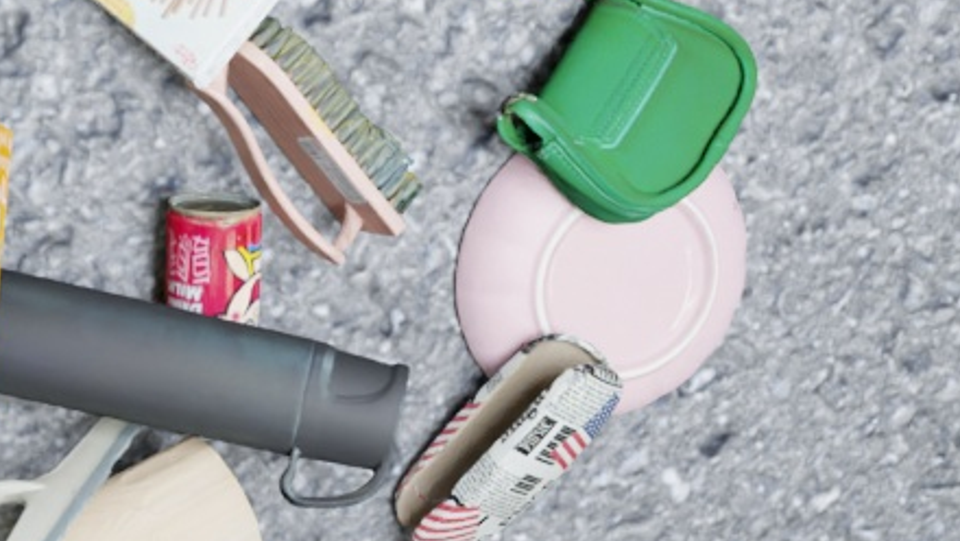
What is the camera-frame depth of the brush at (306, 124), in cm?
110.8
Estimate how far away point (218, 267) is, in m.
1.101
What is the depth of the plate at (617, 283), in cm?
120.4
